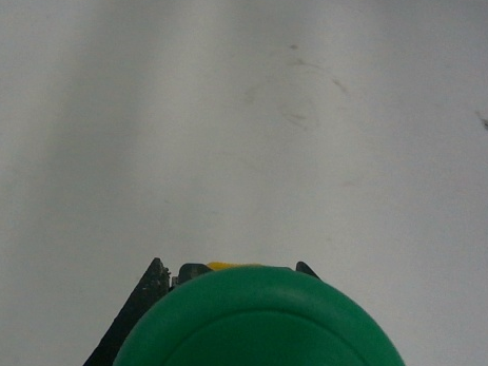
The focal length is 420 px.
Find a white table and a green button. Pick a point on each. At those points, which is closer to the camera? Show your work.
White table: pixel (109, 107), depth ≈ 31.5 cm
Green button: pixel (260, 349), depth ≈ 5.9 cm
Comparison: 5.9 < 31.5
Answer: green button
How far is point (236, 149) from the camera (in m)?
0.296
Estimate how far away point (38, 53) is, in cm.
34.7
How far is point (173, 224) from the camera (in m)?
0.262
